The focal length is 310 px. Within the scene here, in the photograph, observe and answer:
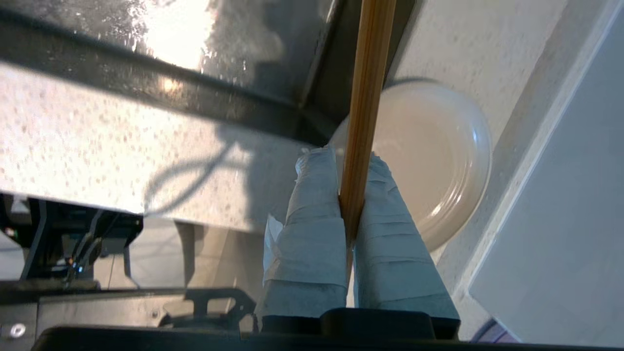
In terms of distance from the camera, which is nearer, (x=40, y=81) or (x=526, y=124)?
(x=40, y=81)

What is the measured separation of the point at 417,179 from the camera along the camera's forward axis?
34.4cm

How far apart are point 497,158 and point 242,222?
0.986 feet

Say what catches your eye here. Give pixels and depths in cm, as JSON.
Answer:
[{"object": "plate", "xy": [439, 160], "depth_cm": 34.3}, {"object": "counter", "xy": [146, 151], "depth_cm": 26.2}]

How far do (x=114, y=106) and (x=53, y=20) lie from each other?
251 mm

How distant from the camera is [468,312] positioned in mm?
421

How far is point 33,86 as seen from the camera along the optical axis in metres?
0.224

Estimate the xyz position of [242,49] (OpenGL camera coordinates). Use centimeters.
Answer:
(-10.3, 18.3, -45.2)

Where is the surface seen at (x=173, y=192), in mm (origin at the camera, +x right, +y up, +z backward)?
(-125, -14, -281)

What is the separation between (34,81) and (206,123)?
0.121m

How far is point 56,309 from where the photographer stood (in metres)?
0.324

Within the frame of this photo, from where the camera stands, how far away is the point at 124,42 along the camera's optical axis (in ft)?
1.338

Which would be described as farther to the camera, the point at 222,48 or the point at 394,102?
the point at 222,48

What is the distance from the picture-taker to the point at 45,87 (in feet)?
0.743

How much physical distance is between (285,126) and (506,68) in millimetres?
249

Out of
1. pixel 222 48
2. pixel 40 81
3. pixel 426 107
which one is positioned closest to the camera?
pixel 40 81

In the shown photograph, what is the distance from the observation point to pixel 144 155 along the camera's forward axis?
0.861 feet

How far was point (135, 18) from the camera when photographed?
0.405 m
